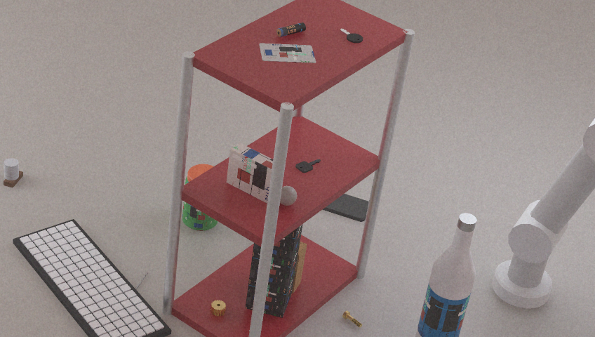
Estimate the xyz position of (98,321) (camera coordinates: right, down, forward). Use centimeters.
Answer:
(-35.3, 27.1, 213.2)

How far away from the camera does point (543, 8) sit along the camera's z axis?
3381 mm

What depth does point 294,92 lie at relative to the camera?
1827 millimetres

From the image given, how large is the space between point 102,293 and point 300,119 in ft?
1.596

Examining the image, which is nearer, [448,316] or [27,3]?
[448,316]

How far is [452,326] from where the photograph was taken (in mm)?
2129

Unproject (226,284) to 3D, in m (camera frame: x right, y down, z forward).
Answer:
(-0.132, 0.217, 2.248)

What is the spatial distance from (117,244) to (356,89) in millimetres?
828

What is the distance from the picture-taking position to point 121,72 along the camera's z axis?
2.833 m

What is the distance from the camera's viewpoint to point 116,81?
279.9cm

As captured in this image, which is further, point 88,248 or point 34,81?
point 34,81

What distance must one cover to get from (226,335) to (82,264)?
31.8 centimetres

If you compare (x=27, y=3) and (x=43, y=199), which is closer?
(x=43, y=199)

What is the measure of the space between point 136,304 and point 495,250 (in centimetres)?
75.5

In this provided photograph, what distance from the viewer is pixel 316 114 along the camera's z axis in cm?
279.4

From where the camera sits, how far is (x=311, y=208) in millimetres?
2035

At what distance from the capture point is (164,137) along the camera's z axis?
263.9 cm
